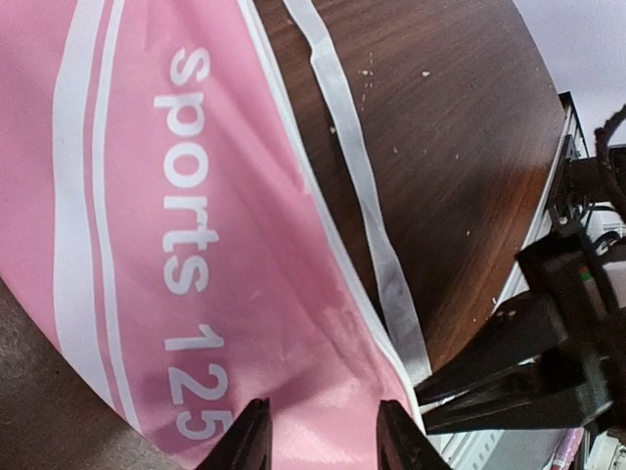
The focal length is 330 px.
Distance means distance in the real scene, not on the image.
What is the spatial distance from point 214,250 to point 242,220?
0.050 feet

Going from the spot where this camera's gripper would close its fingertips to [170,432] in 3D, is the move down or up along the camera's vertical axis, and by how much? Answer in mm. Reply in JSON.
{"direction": "down", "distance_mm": 18}

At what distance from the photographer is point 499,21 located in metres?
0.303

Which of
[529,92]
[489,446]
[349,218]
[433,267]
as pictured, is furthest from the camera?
[529,92]

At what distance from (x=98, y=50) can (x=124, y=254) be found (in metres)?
0.081

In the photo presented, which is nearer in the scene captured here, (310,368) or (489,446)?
(310,368)

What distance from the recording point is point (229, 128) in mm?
118

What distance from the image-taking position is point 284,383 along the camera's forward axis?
126 mm

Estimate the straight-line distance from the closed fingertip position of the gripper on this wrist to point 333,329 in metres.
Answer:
0.047

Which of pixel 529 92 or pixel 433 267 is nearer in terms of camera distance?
pixel 433 267

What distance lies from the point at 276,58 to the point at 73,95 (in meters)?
0.096

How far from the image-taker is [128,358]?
96 mm

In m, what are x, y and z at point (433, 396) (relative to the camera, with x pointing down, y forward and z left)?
(0.065, 0.127, -0.049)

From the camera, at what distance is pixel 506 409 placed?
0.110 m

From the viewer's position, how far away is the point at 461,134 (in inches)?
8.82

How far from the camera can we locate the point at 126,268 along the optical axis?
98 mm

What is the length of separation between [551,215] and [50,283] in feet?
1.432

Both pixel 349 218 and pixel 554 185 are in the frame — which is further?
pixel 554 185

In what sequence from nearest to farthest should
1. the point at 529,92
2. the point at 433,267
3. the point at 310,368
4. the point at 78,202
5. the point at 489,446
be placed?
the point at 78,202 → the point at 310,368 → the point at 433,267 → the point at 489,446 → the point at 529,92

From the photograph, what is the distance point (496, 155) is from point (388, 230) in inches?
6.09

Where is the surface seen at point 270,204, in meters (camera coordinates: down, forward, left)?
(-0.016, 0.125, 0.019)

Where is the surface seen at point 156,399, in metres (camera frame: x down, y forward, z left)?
(0.056, 0.100, 0.059)

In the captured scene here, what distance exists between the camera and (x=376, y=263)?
0.568 ft

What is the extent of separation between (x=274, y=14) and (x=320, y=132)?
72 millimetres

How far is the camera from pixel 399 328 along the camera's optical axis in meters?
0.182

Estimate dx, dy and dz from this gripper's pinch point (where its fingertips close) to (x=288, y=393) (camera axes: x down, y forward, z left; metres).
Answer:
(0.008, 0.034, 0.015)

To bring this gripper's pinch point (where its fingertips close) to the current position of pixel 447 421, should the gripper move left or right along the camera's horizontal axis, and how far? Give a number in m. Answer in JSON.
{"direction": "right", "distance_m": 0.054}
